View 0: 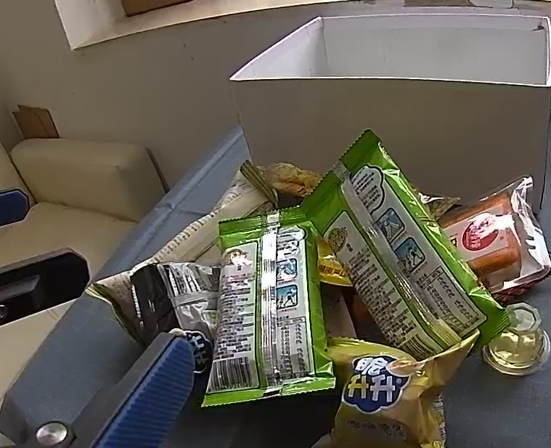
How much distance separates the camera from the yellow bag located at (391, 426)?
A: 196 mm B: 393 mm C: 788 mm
A
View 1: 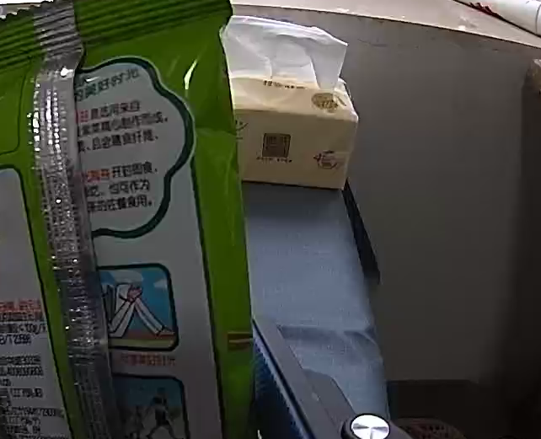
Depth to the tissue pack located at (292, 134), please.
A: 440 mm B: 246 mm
A
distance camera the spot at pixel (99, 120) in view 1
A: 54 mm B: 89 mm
B
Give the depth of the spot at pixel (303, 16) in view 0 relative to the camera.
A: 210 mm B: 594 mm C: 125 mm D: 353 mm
B
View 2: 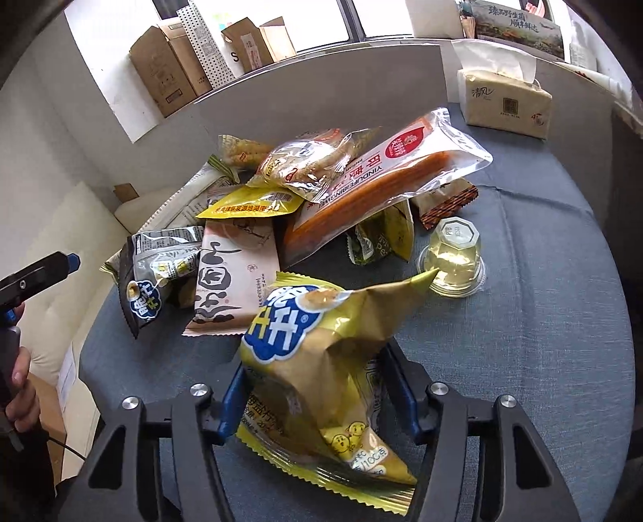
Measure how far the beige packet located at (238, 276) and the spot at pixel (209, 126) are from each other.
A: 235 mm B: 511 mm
A
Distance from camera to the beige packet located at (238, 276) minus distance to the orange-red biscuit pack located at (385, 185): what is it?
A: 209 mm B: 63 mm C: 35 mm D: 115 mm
C
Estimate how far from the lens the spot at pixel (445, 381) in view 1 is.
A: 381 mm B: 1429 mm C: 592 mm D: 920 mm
D
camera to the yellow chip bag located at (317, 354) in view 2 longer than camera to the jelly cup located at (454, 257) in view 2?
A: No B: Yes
A
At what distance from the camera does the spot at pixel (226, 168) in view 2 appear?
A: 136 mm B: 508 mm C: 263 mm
C
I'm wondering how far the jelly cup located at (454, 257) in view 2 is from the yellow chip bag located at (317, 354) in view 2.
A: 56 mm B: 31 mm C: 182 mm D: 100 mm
D
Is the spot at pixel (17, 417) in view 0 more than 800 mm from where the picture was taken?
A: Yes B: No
B
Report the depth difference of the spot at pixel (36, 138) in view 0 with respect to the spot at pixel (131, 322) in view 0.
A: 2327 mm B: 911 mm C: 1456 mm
B
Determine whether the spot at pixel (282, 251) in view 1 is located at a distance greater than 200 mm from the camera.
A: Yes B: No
A
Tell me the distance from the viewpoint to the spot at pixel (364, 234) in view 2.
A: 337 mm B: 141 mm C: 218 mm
B
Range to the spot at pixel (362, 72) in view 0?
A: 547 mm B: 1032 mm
A
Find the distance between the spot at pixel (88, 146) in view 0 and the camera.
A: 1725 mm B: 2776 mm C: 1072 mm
C
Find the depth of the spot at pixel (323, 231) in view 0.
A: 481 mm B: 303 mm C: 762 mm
B
